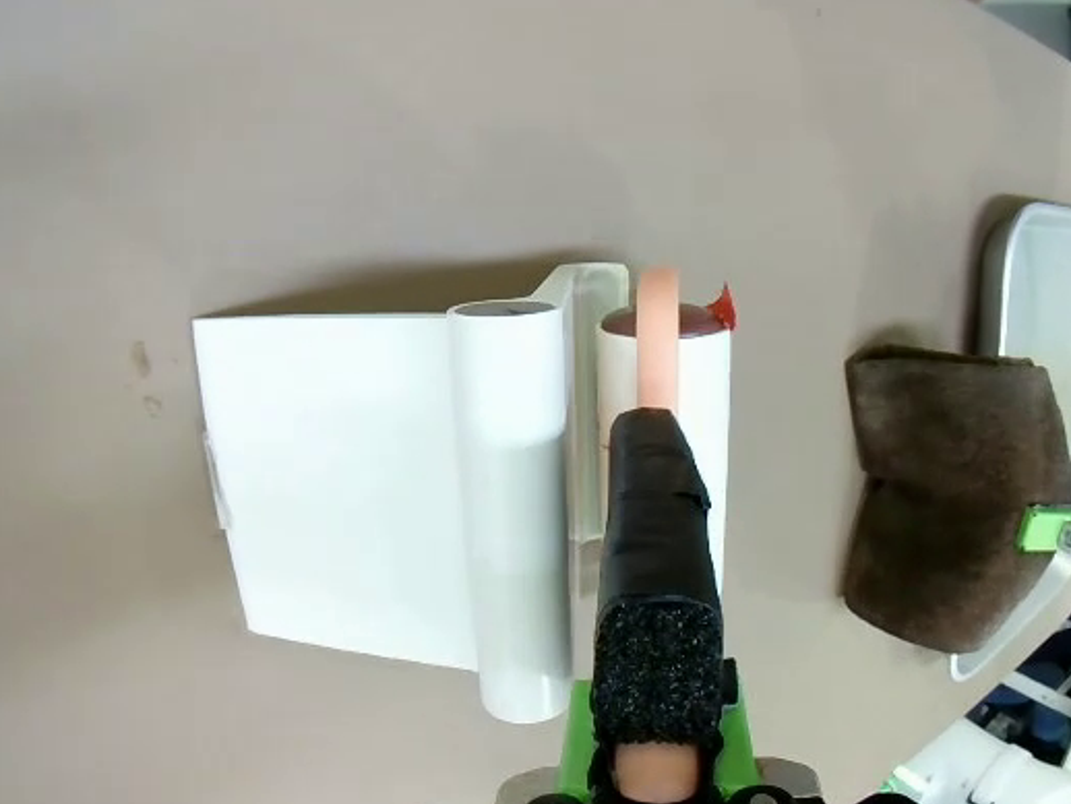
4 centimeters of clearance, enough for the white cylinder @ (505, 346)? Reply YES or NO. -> YES
